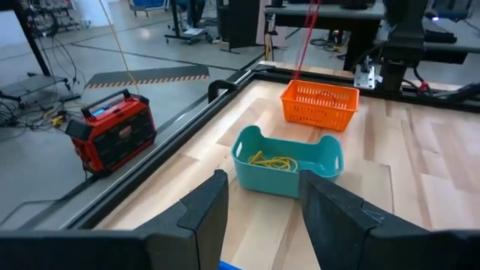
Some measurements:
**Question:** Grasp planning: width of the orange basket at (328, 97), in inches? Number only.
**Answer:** 5.6

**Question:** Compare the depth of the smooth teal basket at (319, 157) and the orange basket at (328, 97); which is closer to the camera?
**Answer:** smooth teal basket

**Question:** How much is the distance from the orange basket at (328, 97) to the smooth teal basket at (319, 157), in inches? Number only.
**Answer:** 8.9

